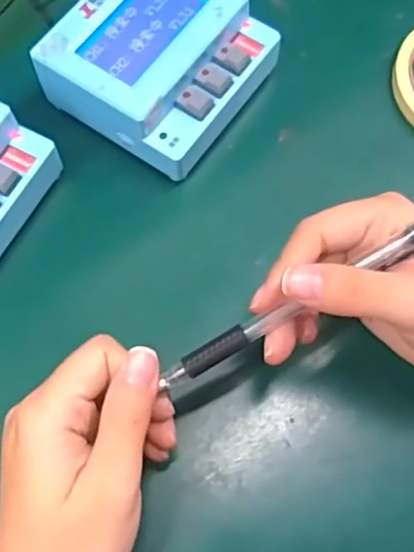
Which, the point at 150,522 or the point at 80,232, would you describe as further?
the point at 80,232

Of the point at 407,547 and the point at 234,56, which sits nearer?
the point at 407,547

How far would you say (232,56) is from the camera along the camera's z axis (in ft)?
1.14

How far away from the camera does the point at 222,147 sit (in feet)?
1.20

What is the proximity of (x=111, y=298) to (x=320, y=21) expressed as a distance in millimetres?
215

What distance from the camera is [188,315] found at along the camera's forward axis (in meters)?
0.35

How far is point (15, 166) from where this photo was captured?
33.1 centimetres

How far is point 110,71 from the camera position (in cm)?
33.7

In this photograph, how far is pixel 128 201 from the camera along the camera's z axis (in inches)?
14.16

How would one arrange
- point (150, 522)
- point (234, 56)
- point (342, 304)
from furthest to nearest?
point (234, 56) > point (150, 522) > point (342, 304)

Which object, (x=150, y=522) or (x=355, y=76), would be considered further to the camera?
(x=355, y=76)

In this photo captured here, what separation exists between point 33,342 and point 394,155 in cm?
22.4

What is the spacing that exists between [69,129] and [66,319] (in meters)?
0.11

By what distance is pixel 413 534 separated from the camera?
0.30 m

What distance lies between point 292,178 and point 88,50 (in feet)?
0.42

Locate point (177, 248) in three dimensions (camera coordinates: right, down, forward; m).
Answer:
(-0.016, -0.015, 0.357)

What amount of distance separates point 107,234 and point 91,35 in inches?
4.20

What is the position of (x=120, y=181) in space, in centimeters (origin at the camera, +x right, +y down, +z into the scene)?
(-4.8, -5.3, 36.0)

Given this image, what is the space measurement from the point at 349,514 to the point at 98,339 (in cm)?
14.4

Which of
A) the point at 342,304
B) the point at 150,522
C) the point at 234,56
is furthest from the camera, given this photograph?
the point at 234,56

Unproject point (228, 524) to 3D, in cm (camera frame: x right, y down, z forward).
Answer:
(1.0, 11.4, 29.8)

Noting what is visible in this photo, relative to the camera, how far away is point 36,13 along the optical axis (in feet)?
1.38

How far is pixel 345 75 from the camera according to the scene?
383 millimetres
